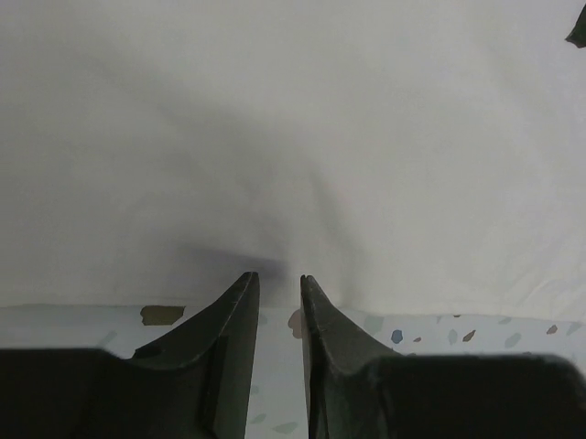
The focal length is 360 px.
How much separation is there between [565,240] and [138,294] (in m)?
0.25

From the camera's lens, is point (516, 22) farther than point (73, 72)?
Yes

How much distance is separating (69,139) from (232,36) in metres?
0.07

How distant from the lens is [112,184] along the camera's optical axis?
13.2cm

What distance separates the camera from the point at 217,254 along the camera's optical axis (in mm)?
153

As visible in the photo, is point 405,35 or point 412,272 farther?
point 412,272

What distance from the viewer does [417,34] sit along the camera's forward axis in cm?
15.3

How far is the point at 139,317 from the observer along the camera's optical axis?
0.493 feet

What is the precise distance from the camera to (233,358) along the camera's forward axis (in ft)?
0.31

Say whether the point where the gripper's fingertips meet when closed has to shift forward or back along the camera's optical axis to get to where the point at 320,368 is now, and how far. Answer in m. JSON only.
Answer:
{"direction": "back", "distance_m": 0.076}

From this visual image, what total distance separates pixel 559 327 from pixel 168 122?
0.29 m

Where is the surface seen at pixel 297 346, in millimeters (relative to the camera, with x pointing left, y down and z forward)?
(1, 63, 182)

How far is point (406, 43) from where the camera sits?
0.15 m

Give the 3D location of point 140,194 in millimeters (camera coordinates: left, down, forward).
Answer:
(61, -11, 136)

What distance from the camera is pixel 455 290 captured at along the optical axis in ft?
0.68

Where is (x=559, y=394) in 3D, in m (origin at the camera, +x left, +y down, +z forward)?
(-0.023, 0.015, 0.031)

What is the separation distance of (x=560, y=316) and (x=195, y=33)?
0.921ft

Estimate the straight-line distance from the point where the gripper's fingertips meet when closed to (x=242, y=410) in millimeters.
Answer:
52

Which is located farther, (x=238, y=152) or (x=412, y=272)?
(x=412, y=272)

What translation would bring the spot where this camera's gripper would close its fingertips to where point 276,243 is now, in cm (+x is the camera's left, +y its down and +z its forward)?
(0.2, -1.5, 1.2)

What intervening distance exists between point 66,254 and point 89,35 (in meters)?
0.08

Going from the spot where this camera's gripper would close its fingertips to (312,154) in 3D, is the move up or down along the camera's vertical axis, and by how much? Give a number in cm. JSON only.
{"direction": "up", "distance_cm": 5.4}

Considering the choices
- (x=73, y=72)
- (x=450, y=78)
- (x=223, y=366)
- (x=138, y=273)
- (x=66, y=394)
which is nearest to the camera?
(x=66, y=394)

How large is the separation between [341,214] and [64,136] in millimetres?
114

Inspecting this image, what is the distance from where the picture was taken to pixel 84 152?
0.412 feet

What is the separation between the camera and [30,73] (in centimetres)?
11.4

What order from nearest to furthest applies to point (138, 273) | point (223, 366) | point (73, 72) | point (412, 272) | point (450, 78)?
point (223, 366), point (73, 72), point (138, 273), point (450, 78), point (412, 272)
